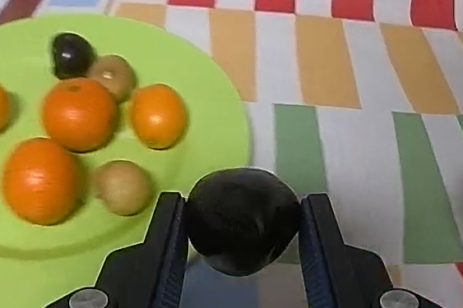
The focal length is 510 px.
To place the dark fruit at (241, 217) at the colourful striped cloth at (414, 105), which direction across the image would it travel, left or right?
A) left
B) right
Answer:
B
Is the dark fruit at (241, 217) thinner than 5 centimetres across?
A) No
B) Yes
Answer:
B
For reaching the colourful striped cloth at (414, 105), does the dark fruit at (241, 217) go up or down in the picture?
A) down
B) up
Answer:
B
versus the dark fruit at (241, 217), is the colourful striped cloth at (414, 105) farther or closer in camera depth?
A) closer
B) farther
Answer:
B
